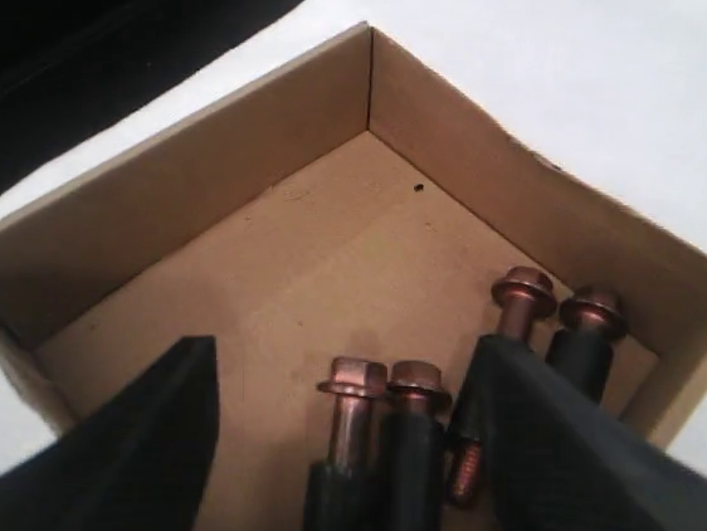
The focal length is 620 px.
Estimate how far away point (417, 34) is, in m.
0.30
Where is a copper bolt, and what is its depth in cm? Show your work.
Pixel: (417, 391)
Opposite edges: (389, 381), (447, 392)
Size in pixels = √((447 − 389)² + (392 − 381)²) = 59 px
Real size ≈ 1.7 cm
Depth = focal length × real size ÷ size in pixels = 620 × 1.7 ÷ 59 = 17.9 cm
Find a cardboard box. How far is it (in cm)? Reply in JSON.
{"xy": [339, 210], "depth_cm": 23.3}
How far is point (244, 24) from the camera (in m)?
0.31
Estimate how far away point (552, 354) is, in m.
0.19
